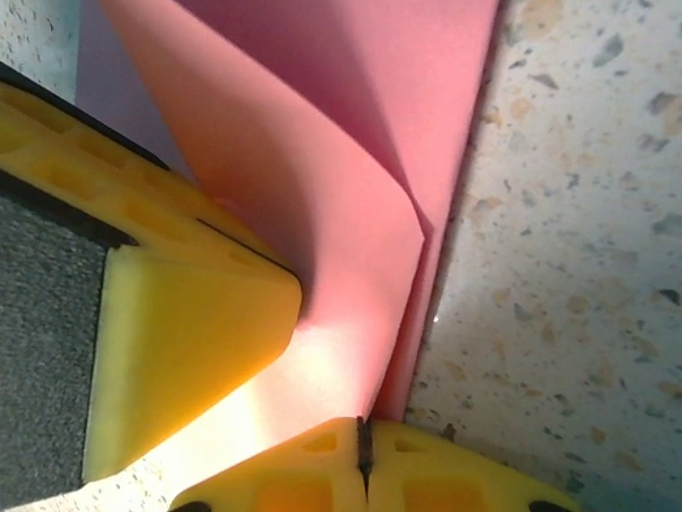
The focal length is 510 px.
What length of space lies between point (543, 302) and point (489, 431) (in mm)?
24

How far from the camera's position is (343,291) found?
86mm

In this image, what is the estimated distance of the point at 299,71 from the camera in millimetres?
81

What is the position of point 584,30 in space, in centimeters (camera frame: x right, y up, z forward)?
(2.7, 2.5, 5.6)

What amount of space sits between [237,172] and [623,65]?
6.4 centimetres

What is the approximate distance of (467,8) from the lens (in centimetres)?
6.2

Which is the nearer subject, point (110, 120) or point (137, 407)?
point (137, 407)

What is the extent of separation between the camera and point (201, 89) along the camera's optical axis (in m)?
0.095

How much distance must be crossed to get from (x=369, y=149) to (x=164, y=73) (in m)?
0.051

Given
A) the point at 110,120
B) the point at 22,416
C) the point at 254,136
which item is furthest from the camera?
the point at 110,120

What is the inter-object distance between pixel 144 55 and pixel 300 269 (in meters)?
0.056

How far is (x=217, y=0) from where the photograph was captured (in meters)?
0.089

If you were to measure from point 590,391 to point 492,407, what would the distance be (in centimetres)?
1.5

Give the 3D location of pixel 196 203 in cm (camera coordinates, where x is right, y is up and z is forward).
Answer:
(-2.6, 0.9, 9.3)

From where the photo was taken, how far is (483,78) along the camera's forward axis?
0.212 feet

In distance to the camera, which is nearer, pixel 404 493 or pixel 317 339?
pixel 404 493

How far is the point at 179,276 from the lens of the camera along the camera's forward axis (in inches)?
2.58

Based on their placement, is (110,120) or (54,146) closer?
(54,146)

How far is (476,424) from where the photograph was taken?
7.8cm

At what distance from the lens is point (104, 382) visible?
64mm

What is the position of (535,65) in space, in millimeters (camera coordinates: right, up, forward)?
(23, 23, 60)

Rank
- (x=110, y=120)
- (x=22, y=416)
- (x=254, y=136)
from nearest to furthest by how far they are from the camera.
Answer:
(x=22, y=416)
(x=254, y=136)
(x=110, y=120)
